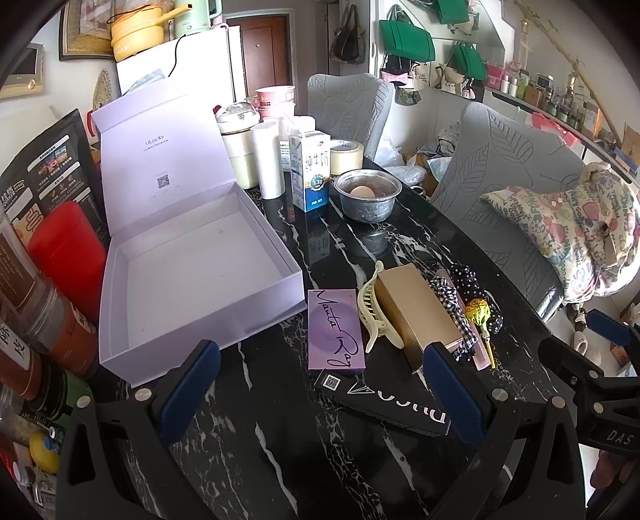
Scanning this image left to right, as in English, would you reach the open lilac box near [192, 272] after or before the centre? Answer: before
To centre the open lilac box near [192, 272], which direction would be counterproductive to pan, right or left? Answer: right
